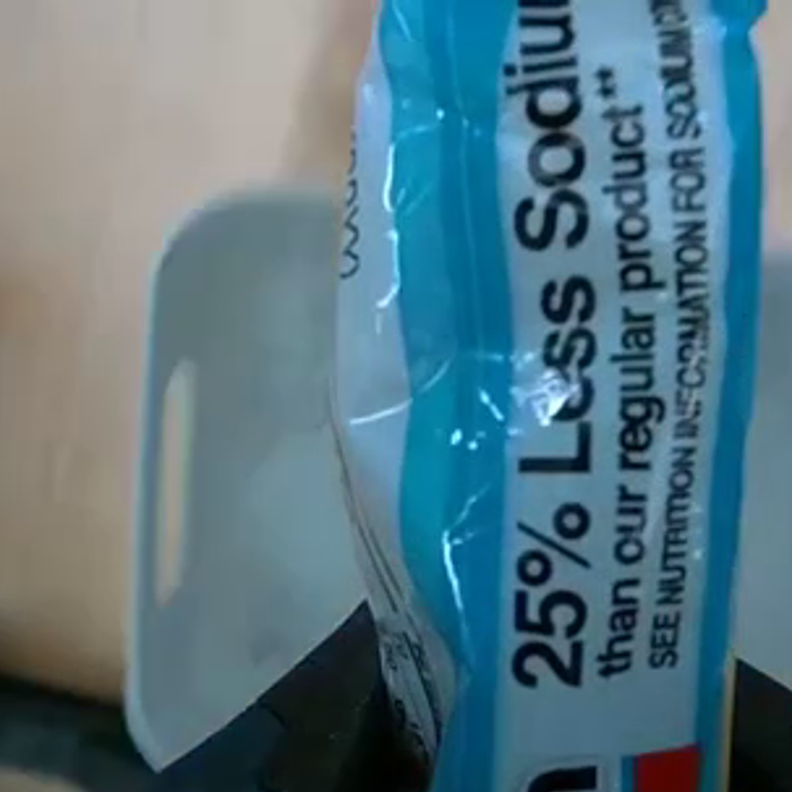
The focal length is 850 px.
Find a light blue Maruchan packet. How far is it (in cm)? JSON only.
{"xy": [550, 448], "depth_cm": 5.7}
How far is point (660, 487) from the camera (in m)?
0.06
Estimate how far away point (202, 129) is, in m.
0.25
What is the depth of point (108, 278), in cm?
25.4
